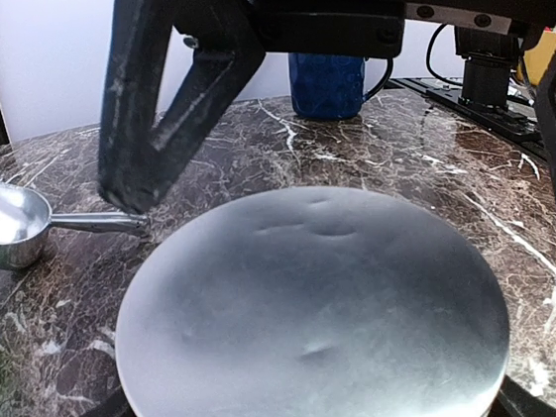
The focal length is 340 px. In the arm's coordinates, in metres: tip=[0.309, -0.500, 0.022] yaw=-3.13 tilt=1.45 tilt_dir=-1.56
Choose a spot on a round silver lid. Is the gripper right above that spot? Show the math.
Round silver lid: at (322, 306)
Where the gripper would land: (317, 369)
Error right in the image ≈ 0.001 m
Error up in the image ≈ -0.008 m, ignoring height (the point only appears above the landing spot because of the viewpoint)
Image right, in the arm's axes = (cos(yaw), sin(yaw)) = (cos(-3.13), sin(-3.13)) = (-1.000, -0.012)
Image up, in the arm's axes = (-sin(yaw), cos(yaw)) = (0.012, -1.000)
Move = error right × image right + error up × image up = 0.001 × (-1.000, -0.012) + (-0.008) × (0.012, -1.000) = (-0.001, 0.008) m
Goal = tip + move = (0.309, -0.500) + (-0.001, 0.008) = (0.308, -0.492) m
Distance to move = √((-0.001)² + 0.008²) = 0.008 m
Lined up (within 0.02 m)? 0.008 < 0.02, so yes
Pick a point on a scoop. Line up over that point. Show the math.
Scoop: at (27, 218)
Where the gripper would land: (317, 369)
Error right in the image ≈ -0.187 m
Error up in the image ≈ 0.083 m
Image right, in the arm's axes = (cos(yaw), sin(yaw)) = (cos(-3.13), sin(-3.13)) = (-1.000, -0.012)
Image up, in the arm's axes = (-sin(yaw), cos(yaw)) = (0.012, -1.000)
Move = error right × image right + error up × image up = -0.187 × (-1.000, -0.012) + 0.083 × (0.012, -1.000) = (0.188, -0.081) m
Goal = tip + move = (0.309, -0.500) + (0.188, -0.081) = (0.497, -0.581) m
Distance to move = √(0.188² + (-0.081)²) = 0.205 m
Lined up before the move (within 0.02 m)? 0.205 ≥ 0.02, so no
